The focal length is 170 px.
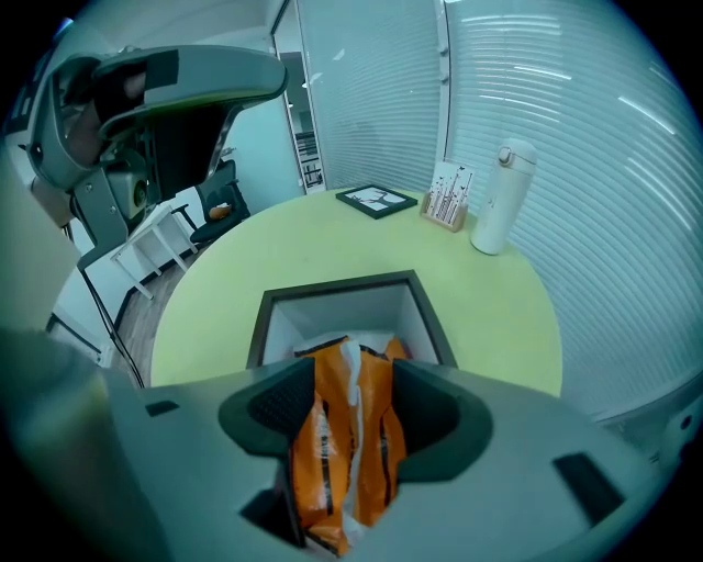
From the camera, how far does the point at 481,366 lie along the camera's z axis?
6.08 inches

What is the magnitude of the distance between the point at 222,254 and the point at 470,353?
52.8cm

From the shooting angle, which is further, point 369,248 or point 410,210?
point 410,210

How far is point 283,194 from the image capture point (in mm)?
1884

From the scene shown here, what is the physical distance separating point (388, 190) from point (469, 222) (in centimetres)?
26.8

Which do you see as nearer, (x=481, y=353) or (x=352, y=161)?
(x=481, y=353)

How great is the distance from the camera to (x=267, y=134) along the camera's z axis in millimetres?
1302

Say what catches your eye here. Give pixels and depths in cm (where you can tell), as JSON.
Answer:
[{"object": "box", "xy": [328, 312], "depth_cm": 15.3}, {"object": "tissue pack", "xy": [343, 439]}]

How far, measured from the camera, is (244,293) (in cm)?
25.8

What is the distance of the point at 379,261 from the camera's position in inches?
11.34

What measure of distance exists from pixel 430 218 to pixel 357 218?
0.591 ft

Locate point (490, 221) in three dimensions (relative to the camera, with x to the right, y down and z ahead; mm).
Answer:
(244, -102, 235)

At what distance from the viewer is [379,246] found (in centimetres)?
31.7

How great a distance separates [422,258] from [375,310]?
0.177 meters

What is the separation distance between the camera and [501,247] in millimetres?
264

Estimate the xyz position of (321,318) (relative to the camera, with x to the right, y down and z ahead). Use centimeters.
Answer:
(-3.2, 4.0, 15.8)

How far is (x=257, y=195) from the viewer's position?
170.3cm

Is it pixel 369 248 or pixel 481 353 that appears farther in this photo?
pixel 369 248
